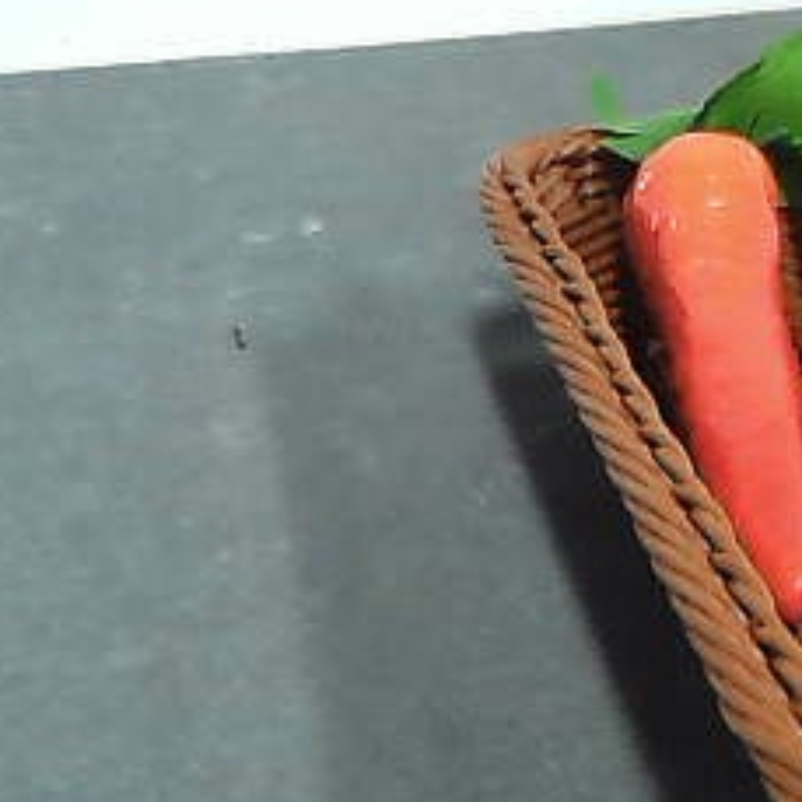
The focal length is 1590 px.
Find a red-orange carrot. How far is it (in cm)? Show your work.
Pixel: (709, 197)
Edge pixels: (674, 387), (799, 368)
Apparent size = √((799 - 674)² + (387 - 368)²) = 126 px
True size ≈ 2.9 cm
Depth = focal length · true size / apparent size = 1590 · 2.9 / 126 = 36.6 cm
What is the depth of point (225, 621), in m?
0.363
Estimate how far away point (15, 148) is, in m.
0.635
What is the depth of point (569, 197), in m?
0.423
